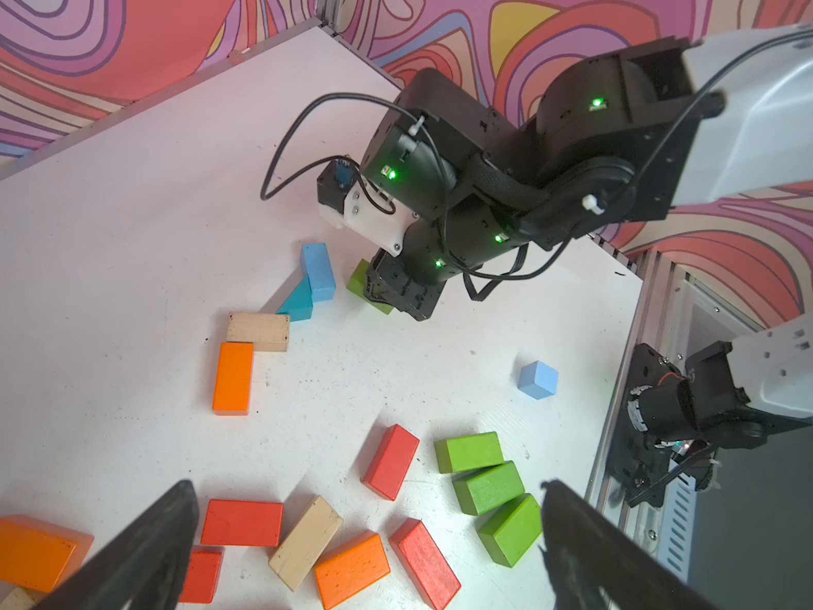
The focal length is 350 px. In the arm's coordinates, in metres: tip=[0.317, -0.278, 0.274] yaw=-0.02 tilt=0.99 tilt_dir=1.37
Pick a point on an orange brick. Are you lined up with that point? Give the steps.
Orange brick: pixel (354, 565)
Going straight down, the gripper lands at: (291, 502)
Error right in the picture ≈ 0.053 m
Error up in the picture ≈ -0.043 m
Picture right, in the arm's axes = (cos(yaw), sin(yaw)) = (cos(-0.02), sin(-0.02)) = (1.000, -0.020)
Picture up, in the arm's axes = (-sin(yaw), cos(yaw)) = (0.020, 1.000)
Move = error right × picture right + error up × picture up = 0.053 × (1.000, -0.020) + (-0.043) × (0.020, 1.000) = (0.052, -0.044) m
New position = tip + move = (0.317, -0.278) + (0.052, -0.044) = (0.369, -0.322) m
Distance to move = √(0.052² + (-0.044)²) = 0.068 m
Lined up (within 0.02 m)? 0.068 ≥ 0.02, so no
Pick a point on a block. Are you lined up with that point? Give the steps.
Block: pixel (292, 561)
Going straight down, the gripper lands at: (291, 502)
Error right in the picture ≈ 0.003 m
Error up in the picture ≈ -0.039 m
Picture right, in the arm's axes = (cos(yaw), sin(yaw)) = (cos(-0.02), sin(-0.02)) = (1.000, -0.020)
Picture up, in the arm's axes = (-sin(yaw), cos(yaw)) = (0.020, 1.000)
Move = error right × picture right + error up × picture up = 0.003 × (1.000, -0.020) + (-0.039) × (0.020, 1.000) = (0.002, -0.039) m
New position = tip + move = (0.317, -0.278) + (0.002, -0.039) = (0.319, -0.317) m
Distance to move = √(0.002² + (-0.039)²) = 0.039 m
Lined up (within 0.02 m)? 0.039 ≥ 0.02, so no
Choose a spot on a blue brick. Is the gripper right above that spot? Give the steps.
Blue brick: pixel (539, 378)
Going straight down, the gripper lands at: (291, 502)
Error right in the picture ≈ 0.270 m
Error up in the picture ≈ 0.116 m
Picture right, in the arm's axes = (cos(yaw), sin(yaw)) = (cos(-0.02), sin(-0.02)) = (1.000, -0.020)
Picture up, in the arm's axes = (-sin(yaw), cos(yaw)) = (0.020, 1.000)
Move = error right × picture right + error up × picture up = 0.270 × (1.000, -0.020) + 0.116 × (0.020, 1.000) = (0.272, 0.111) m
New position = tip + move = (0.317, -0.278) + (0.272, 0.111) = (0.589, -0.167) m
Distance to move = √(0.272² + 0.111²) = 0.294 m
Lined up (within 0.02 m)? 0.294 ≥ 0.02, so no
